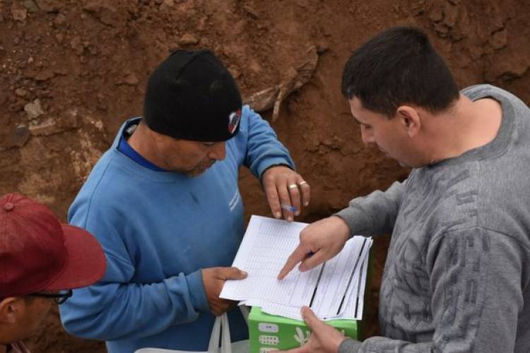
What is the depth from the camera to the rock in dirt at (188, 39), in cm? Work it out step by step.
Opposite edges: (178, 40), (198, 39)
Physical size across the view ≈ 13.2 cm
Apparent size = √((198 - 178)² + (40 - 39)²) = 20 px
Focal length ≈ 610 px
Distance = focal length · physical size / apparent size = 610 · 13.2 / 20 = 402.6 cm
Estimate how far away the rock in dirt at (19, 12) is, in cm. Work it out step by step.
Opposite edges: (17, 1), (17, 21)
Physical size across the view ≈ 12.4 cm
Apparent size = 21 - 1 = 20 px
Distance = focal length · physical size / apparent size = 610 · 12.4 / 20 = 378.2 cm
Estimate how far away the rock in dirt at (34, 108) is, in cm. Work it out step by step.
Opposite edges: (25, 113), (41, 106)
Physical size across the view ≈ 11.5 cm
Apparent size = √((41 - 25)² + (113 - 106)²) = 17 px
Distance = focal length · physical size / apparent size = 610 · 11.5 / 17 = 412.6 cm
